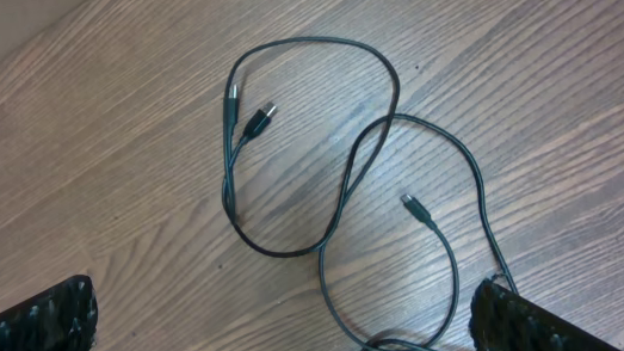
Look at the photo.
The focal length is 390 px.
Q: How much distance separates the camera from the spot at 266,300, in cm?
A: 37.3 cm.
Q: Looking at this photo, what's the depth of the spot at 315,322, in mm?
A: 369 mm.
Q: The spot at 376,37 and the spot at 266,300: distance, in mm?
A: 272 mm.
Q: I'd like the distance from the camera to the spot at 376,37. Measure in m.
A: 0.372 m.
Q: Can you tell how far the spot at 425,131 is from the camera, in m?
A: 0.365 m.
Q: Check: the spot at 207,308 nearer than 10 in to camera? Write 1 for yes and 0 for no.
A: 0
